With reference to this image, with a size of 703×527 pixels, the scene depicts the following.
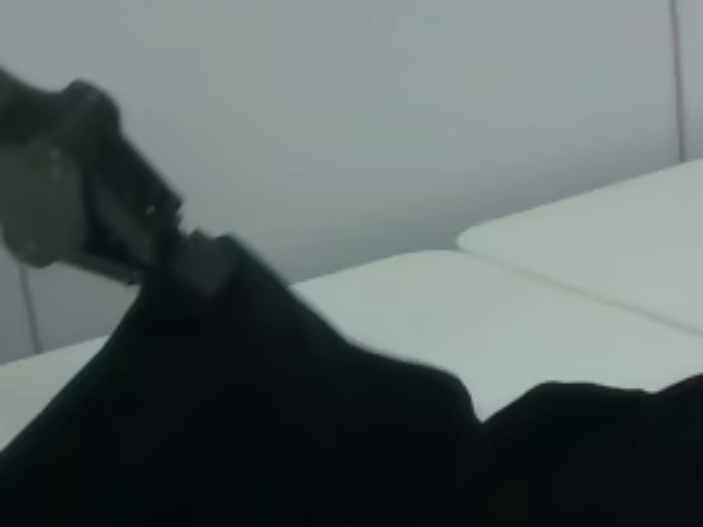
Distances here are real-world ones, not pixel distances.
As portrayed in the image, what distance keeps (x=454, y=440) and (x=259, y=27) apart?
34.7 cm

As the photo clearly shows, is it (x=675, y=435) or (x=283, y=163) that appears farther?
(x=283, y=163)

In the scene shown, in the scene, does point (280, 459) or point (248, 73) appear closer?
point (280, 459)

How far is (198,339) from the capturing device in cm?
52.9

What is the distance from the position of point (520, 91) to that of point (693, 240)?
16.2 centimetres

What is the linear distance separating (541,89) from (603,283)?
0.195 meters

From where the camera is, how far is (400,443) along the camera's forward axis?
0.547m

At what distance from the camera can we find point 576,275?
2.536 ft

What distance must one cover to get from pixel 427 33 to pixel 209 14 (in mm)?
126

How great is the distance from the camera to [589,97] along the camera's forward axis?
935mm

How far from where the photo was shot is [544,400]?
609 millimetres

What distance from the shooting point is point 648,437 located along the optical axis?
0.574 meters

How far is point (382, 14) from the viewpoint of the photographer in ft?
2.855

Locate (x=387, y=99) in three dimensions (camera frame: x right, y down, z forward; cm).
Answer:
(1.9, -8.9, 88.3)

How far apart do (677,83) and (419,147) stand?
0.169m

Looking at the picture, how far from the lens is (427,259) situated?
831 millimetres

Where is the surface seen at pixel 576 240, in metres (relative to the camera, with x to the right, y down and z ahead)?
(0.114, -0.011, 0.825)

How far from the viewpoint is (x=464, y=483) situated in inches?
21.84

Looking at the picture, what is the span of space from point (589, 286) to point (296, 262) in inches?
7.45

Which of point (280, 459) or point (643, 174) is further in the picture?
point (643, 174)

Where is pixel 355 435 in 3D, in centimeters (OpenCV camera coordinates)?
(0.1, 5.8, 54.0)
